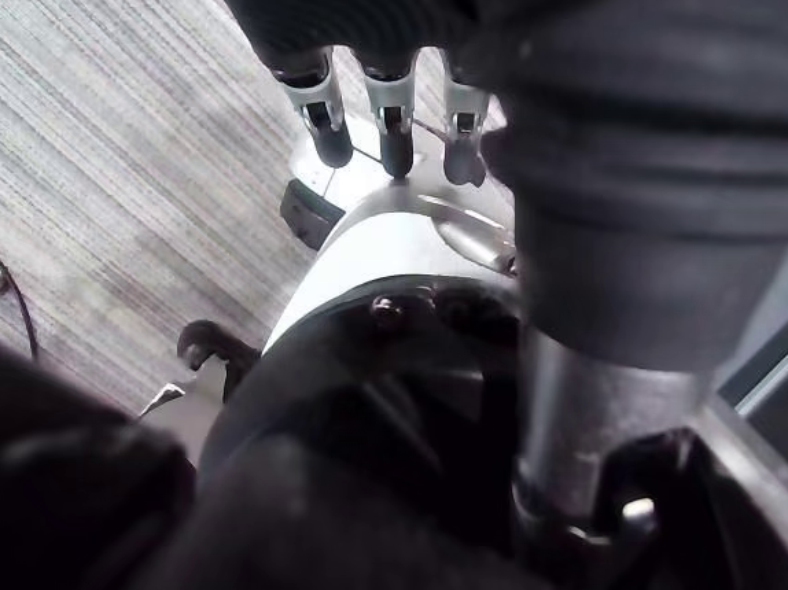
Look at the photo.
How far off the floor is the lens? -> 62.1 centimeters
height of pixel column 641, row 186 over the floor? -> 56.9 centimeters
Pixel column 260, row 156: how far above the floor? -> 0.0 centimeters
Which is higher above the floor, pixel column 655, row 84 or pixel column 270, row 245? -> Pixel column 655, row 84
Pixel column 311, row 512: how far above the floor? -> 56.3 centimeters
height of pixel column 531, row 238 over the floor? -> 55.5 centimeters
